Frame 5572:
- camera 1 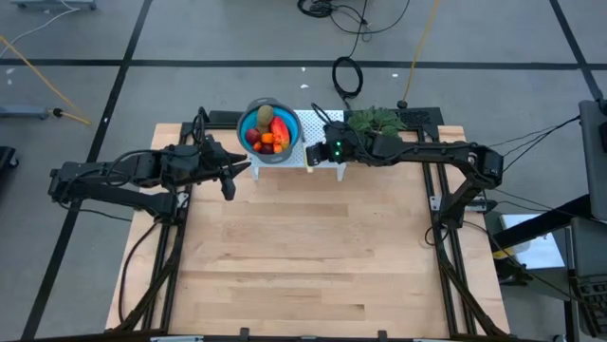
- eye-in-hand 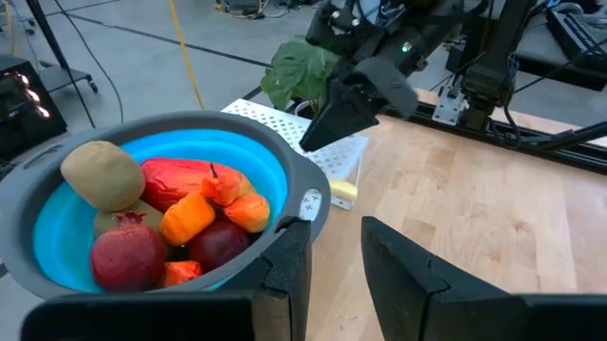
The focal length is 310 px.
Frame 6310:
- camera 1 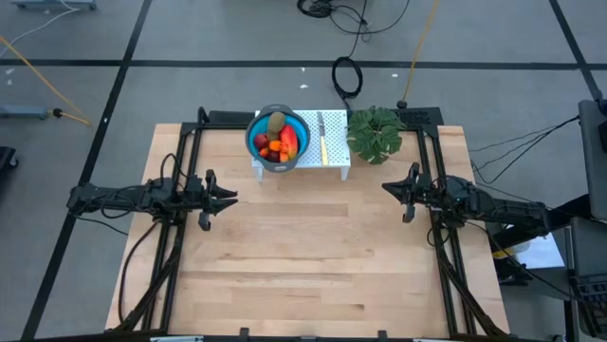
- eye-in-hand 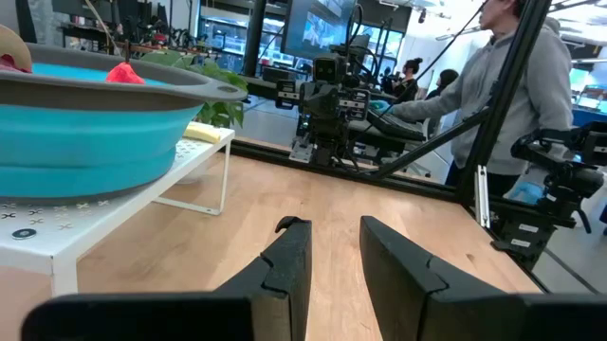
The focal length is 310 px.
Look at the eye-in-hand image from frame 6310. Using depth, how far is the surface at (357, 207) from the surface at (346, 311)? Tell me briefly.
Approximately 0.294 m.

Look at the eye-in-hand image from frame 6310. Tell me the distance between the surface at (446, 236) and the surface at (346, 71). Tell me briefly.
It comes to 0.381 m.

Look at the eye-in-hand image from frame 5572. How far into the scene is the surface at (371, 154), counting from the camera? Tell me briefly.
Roughly 0.618 m from the viewpoint.

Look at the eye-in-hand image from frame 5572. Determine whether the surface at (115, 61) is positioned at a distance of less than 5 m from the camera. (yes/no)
Yes.

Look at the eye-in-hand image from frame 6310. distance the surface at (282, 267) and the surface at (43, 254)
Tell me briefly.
My estimate is 0.150 m.

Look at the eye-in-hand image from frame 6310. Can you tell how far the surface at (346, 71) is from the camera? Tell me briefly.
Estimated at 0.630 m.

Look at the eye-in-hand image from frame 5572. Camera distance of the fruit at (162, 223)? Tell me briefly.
Close to 0.229 m.

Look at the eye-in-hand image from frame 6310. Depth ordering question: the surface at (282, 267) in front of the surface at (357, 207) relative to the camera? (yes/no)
Yes.

